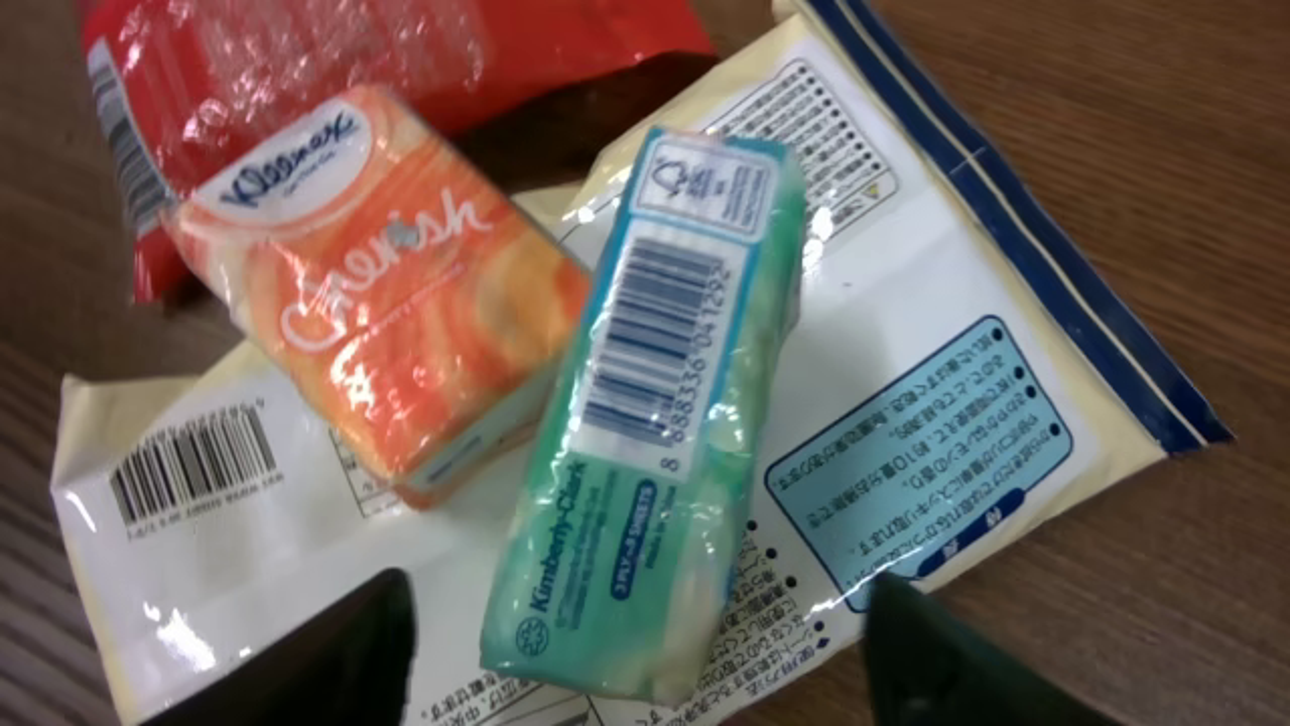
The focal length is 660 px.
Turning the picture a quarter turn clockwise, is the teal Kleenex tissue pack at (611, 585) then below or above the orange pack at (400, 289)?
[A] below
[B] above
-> [A] below
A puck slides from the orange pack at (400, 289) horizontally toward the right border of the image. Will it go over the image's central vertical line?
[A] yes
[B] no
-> [A] yes
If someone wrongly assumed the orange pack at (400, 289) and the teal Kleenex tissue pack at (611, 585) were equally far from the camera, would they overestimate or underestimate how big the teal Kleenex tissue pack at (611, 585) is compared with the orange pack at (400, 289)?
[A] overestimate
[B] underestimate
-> [A] overestimate
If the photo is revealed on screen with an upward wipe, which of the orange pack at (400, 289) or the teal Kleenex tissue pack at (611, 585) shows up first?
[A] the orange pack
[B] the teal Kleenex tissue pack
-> [B] the teal Kleenex tissue pack
